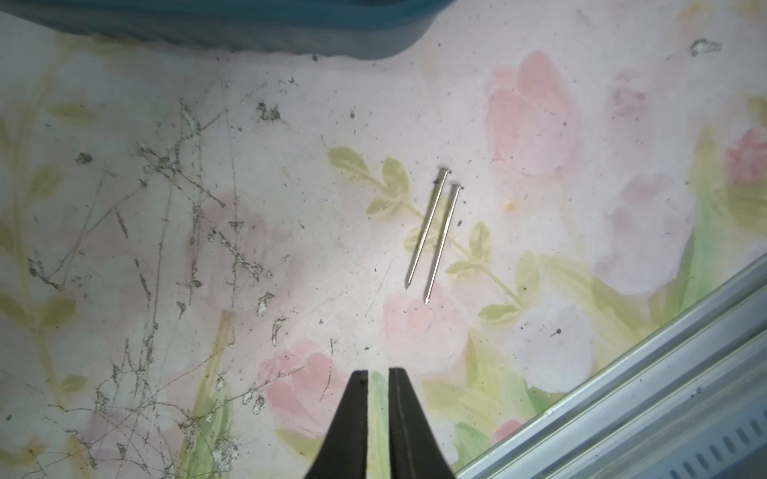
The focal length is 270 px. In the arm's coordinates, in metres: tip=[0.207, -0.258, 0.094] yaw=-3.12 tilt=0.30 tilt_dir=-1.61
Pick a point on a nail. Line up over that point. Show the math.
Nail: pixel (456, 187)
Going straight down, the gripper lands at: (378, 294)
Gap right in the picture ≈ 0.048 m
Gap up in the picture ≈ 0.065 m
Picture right, in the arm's axes = (cos(yaw), sin(yaw)) = (cos(-3.12), sin(-3.12)) = (-1.000, -0.022)
Picture up, in the arm's axes = (-sin(yaw), cos(yaw)) = (0.022, -1.000)
Move = gap right × picture right + gap up × picture up = 0.048 × (-1.000, -0.022) + 0.065 × (0.022, -1.000) = (-0.047, -0.066) m
New position = tip + move = (0.207, -0.258) + (-0.047, -0.066) = (0.160, -0.324) m
Length of the move = √((-0.047)² + (-0.066)²) = 0.081 m
Lined up to begin with (within 0.02 m)? 0.081 ≥ 0.02, so no
